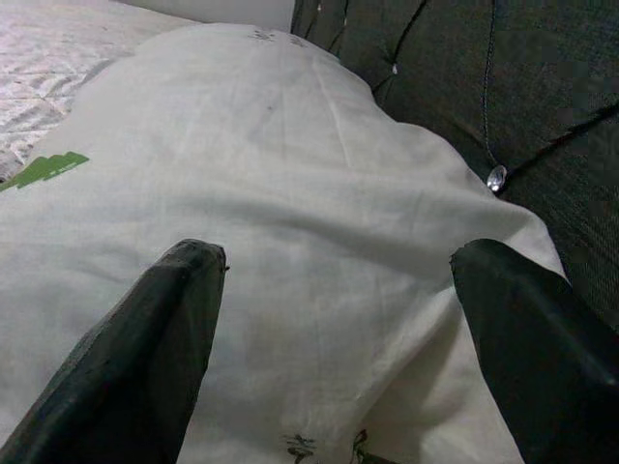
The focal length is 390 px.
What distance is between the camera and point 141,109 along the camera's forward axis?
25.0cm

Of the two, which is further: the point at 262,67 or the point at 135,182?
the point at 262,67

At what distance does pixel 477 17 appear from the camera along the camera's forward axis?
307 millimetres

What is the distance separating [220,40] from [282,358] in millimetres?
314

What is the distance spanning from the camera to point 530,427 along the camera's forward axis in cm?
7.2

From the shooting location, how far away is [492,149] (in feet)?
0.893

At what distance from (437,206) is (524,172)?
0.087 m

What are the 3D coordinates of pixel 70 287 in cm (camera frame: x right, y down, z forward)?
(-11.0, 2.8, 18.0)

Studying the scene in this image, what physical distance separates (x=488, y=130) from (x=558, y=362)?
24.8cm

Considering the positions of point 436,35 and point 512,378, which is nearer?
point 512,378

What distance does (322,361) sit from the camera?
0.188 meters

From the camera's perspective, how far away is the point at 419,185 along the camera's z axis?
0.201 meters

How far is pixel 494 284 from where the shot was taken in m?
0.083

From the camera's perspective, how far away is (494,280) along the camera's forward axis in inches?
3.27

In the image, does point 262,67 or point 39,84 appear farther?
point 39,84

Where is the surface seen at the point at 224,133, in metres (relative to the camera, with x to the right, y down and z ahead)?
(-0.048, -0.053, 0.225)

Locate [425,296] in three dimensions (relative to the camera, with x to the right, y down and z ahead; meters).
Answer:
(0.057, 0.034, 0.195)

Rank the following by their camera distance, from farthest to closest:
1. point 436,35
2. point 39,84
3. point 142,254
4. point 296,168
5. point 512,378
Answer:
point 39,84 → point 436,35 → point 296,168 → point 142,254 → point 512,378

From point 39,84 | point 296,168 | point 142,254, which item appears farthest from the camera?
point 39,84

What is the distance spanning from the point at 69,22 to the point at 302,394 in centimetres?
105.1

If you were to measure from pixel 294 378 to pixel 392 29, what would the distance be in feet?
1.408

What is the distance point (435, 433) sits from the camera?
21.8 centimetres
